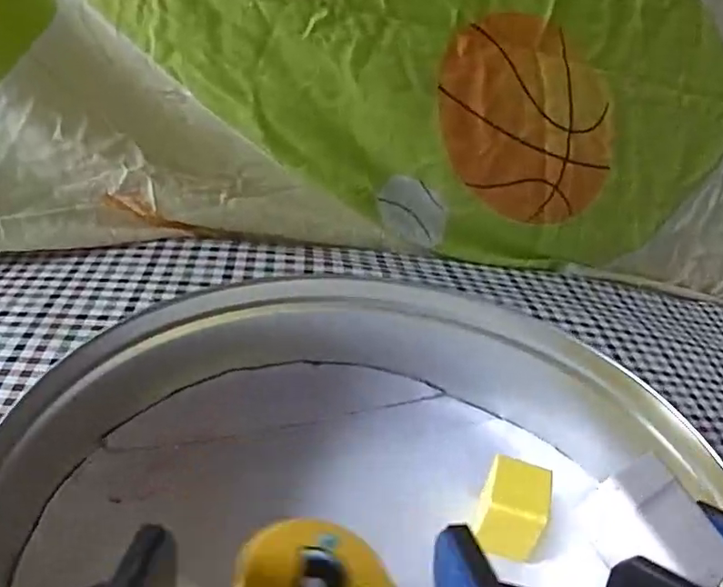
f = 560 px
[request] Of the surface at (x=348, y=262) and the surface at (x=68, y=39), which has the smaller depth?
[reply] the surface at (x=68, y=39)
[request] Where along the depth axis is the surface at (x=655, y=226), counting from the camera? In cm, please. Round it.
[reply] ~45 cm
[request] I want to know how far the surface at (x=615, y=74) is from the camera. In cm, please. Round it.
[reply] ~37 cm
[request] Of the surface at (x=337, y=27) and the surface at (x=300, y=268), which sits deeper in the scene?
[reply] the surface at (x=300, y=268)
